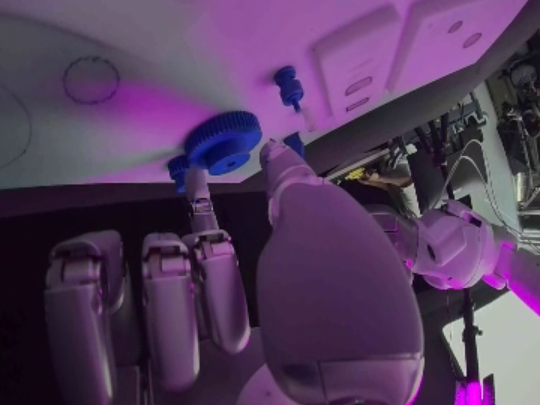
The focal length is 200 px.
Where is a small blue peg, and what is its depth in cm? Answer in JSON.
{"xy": [291, 83], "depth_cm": 10.6}
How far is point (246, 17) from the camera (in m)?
0.066
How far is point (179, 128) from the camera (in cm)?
12.2
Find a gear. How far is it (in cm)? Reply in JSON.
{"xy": [222, 141], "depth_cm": 13.9}
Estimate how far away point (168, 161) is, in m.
0.158
